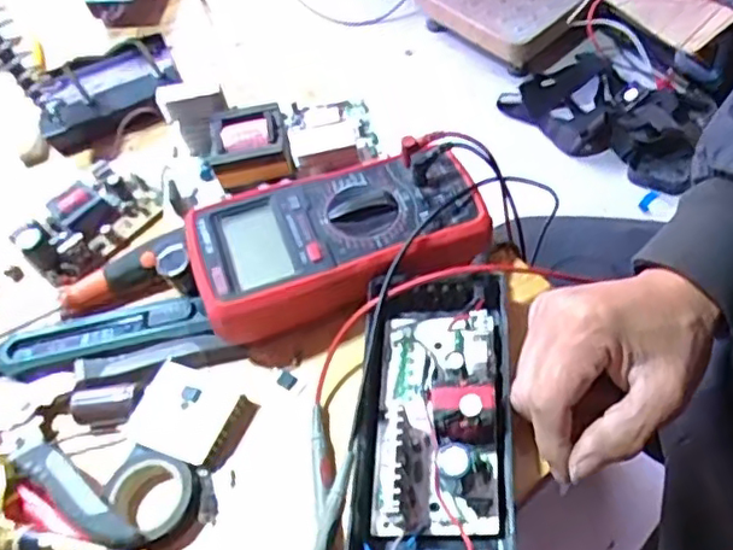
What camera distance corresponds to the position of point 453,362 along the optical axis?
0.40 metres

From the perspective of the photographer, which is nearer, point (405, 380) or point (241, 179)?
point (405, 380)

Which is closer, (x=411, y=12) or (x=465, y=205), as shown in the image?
(x=465, y=205)

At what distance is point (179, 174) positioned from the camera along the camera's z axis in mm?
546

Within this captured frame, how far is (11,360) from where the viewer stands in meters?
0.47

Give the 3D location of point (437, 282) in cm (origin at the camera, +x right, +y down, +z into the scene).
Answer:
(4.4, 0.5, 42.6)

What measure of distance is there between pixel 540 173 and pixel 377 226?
33.29 inches

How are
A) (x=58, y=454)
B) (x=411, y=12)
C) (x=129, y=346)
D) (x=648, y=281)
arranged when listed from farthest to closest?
(x=411, y=12) > (x=129, y=346) > (x=58, y=454) > (x=648, y=281)

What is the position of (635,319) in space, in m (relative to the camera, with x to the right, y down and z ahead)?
(0.138, 0.023, 0.343)

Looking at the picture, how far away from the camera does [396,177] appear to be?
0.46 metres

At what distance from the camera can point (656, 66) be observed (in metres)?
1.22

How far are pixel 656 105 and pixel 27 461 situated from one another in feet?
3.61

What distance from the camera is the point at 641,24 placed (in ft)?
3.79

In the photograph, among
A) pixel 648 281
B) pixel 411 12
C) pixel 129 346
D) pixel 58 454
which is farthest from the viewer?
pixel 411 12

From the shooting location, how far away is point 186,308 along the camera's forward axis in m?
0.46

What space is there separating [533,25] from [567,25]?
0.07 meters

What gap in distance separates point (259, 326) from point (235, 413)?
52 millimetres

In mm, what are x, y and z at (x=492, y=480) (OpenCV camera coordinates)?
(68, 110, 372)

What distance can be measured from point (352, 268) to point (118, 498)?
7.09 inches

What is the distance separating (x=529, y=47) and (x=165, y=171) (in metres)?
0.95

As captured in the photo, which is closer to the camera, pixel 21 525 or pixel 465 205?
pixel 21 525

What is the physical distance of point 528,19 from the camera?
4.202 ft

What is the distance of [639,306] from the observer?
34.9cm
